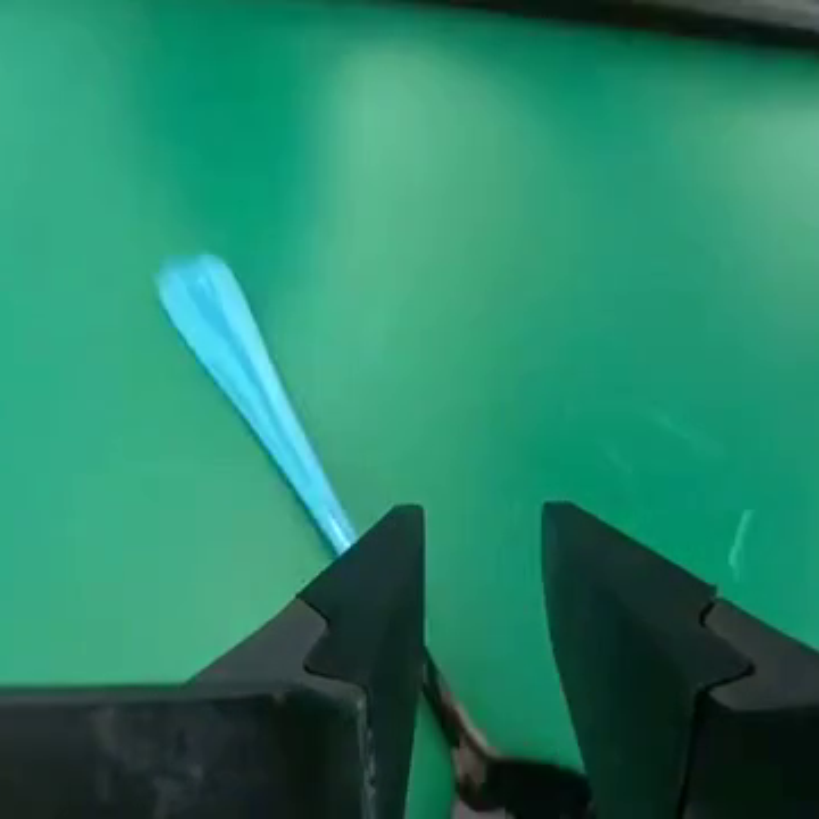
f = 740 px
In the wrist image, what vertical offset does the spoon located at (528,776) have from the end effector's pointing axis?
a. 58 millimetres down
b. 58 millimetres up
a.
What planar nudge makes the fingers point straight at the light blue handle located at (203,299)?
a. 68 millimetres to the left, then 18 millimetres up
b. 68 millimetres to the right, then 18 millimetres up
a.
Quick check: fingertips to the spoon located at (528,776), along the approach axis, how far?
13 millimetres
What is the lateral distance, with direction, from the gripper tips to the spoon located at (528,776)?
11 millimetres to the right
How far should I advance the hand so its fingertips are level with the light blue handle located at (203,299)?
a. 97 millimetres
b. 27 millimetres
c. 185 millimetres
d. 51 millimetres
a.
